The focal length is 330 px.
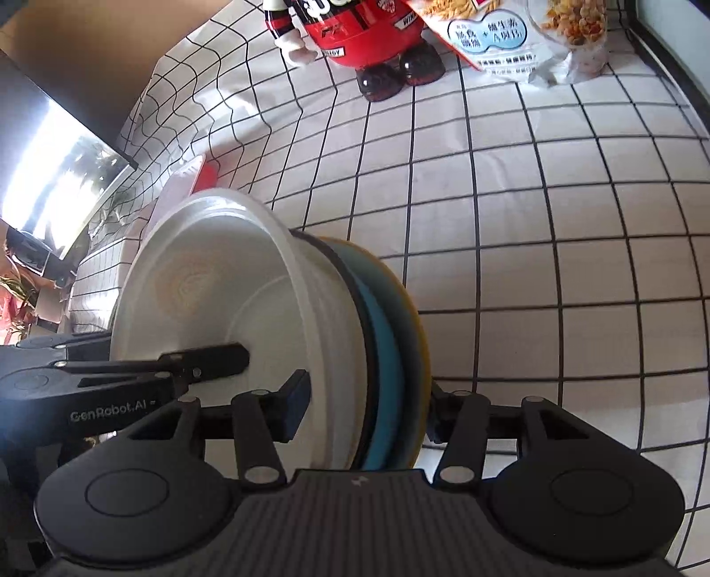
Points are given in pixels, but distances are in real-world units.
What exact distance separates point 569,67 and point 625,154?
8.4 centimetres

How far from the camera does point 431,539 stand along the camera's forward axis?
0.041 meters

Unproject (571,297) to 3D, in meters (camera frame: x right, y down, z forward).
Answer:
(0.115, -0.002, 0.155)

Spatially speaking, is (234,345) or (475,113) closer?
(234,345)

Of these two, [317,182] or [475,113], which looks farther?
[317,182]

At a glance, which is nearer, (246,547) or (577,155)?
(246,547)

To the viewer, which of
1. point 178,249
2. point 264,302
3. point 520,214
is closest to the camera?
point 178,249

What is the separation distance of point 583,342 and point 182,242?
0.200 m

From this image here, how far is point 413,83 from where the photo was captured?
0.865ft

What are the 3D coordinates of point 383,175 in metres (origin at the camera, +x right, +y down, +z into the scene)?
(0.018, -0.098, 0.248)

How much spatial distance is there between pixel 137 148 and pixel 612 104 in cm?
66.2

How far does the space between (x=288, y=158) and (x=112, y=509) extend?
1.133 feet

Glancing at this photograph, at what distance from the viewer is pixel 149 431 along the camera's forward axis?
0.220ft

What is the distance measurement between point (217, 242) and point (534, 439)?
0.445ft

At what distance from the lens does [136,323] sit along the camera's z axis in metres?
0.135

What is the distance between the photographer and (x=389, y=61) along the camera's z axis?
0.841 feet

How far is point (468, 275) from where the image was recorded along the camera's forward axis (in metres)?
0.190

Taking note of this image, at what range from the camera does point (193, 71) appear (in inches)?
13.59

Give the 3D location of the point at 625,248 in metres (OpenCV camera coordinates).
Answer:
(0.151, -0.030, 0.143)

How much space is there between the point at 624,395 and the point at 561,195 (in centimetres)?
12.4

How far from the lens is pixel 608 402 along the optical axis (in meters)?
0.129

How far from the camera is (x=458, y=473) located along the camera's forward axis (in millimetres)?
57

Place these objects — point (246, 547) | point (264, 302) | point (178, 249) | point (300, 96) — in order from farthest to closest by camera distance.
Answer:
point (300, 96) > point (264, 302) > point (178, 249) > point (246, 547)
